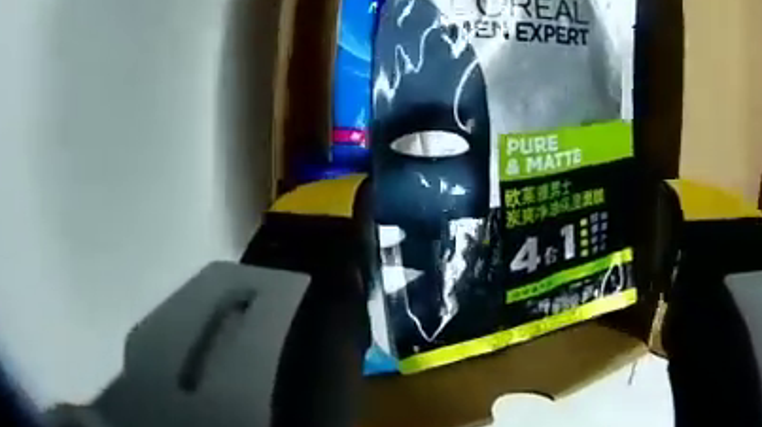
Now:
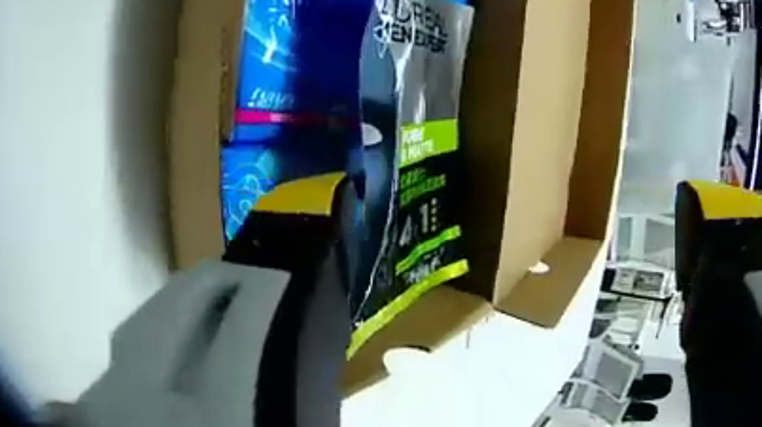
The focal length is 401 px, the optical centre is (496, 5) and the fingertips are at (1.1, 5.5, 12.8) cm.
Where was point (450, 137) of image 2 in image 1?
[617, 144]
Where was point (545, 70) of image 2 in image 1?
[718, 61]
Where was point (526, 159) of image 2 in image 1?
[702, 168]
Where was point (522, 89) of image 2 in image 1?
[689, 84]
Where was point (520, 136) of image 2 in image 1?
[690, 140]
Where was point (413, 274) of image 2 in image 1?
[545, 305]
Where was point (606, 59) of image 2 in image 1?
out of view
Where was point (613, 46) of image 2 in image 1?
out of view
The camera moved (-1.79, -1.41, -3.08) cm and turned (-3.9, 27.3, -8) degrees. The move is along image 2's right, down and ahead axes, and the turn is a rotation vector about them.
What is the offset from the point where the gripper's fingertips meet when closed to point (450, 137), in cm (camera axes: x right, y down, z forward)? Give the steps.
Same point in image 1: (617, 144)
Lens distortion: too large to triangulate
Depth ≈ 20.4 cm
Right of the camera ≈ -2.5 cm
Down from the camera ≈ 7.0 cm
From the fingertips = (right, down, depth) − fingertips = (-2.5, 7.0, 20.4) − (1.1, 5.5, 12.8) = (-3.6, 1.5, 7.6) cm
Would closing now pinch that exact spot? no
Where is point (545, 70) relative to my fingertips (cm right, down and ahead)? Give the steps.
Same point in image 1: (718, 61)
Lens distortion: too large to triangulate
Depth ≈ 25.6 cm
Right of the camera = (x − centre x) × depth ÷ focal length = (545 − 496) × 25.6 ÷ 401 = 3.1 cm
Down from the camera = (y − centre y) × depth ÷ focal length = (70 − 5) × 25.6 ÷ 401 = 4.1 cm
From the fingertips = (right, down, depth) − fingertips = (3.1, 4.1, 25.6) − (1.1, 5.5, 12.8) = (2.0, -1.4, 12.8) cm
Would closing now pinch that exact spot? no
